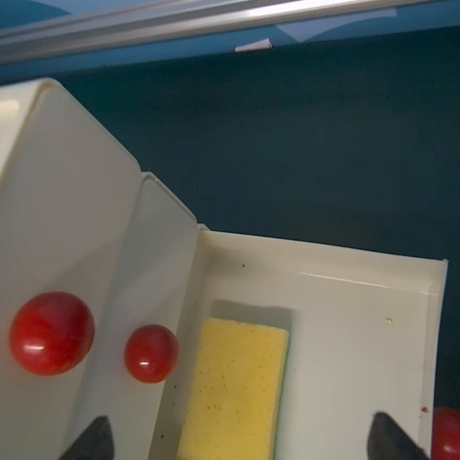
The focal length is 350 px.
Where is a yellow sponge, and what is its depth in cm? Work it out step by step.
Location: (226, 444)
Edges: (187, 410), (275, 424)
Apparent size = √((275 − 187)² + (424 − 410)²) = 89 px
Actual size ≈ 6.8 cm
Distance = focal length × actual size ÷ apparent size = 350 × 6.8 ÷ 89 = 26.7 cm
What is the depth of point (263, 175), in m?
0.363
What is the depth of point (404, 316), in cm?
26.7
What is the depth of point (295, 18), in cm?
36.6
